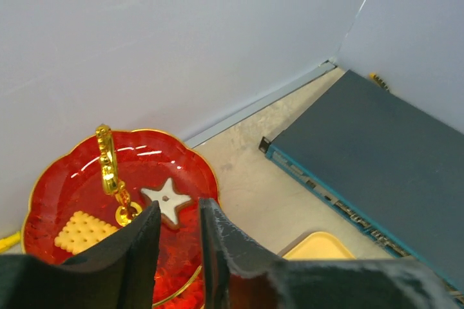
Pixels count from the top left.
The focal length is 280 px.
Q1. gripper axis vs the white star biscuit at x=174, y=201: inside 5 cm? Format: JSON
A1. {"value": false}

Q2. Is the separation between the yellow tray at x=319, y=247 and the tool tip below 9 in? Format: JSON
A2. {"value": false}

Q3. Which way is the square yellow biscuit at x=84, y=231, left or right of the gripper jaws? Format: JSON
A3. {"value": "left"}

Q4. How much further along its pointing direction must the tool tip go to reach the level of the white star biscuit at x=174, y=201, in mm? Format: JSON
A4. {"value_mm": 54}

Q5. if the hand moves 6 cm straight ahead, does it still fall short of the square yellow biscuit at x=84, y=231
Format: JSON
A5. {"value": false}

